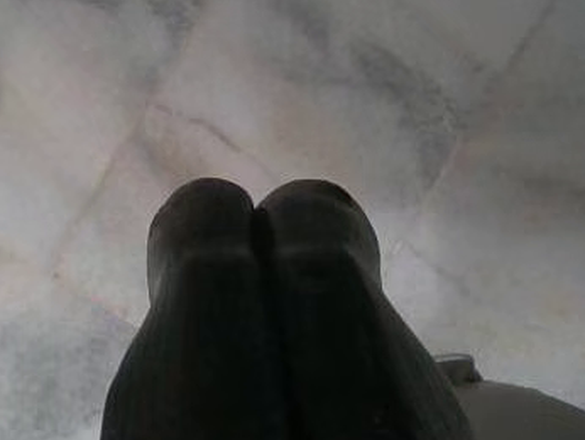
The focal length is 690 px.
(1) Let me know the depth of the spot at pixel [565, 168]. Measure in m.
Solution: ~0.641 meters
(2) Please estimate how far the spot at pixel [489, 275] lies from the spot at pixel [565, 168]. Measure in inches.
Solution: ~4.7 inches
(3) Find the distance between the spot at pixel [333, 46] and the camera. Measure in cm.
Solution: ~64.3 centimeters
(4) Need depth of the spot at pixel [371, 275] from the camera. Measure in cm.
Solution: ~8.1 centimeters
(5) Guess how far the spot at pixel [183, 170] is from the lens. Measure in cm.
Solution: ~63.3 centimeters
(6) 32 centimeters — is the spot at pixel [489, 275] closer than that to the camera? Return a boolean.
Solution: false
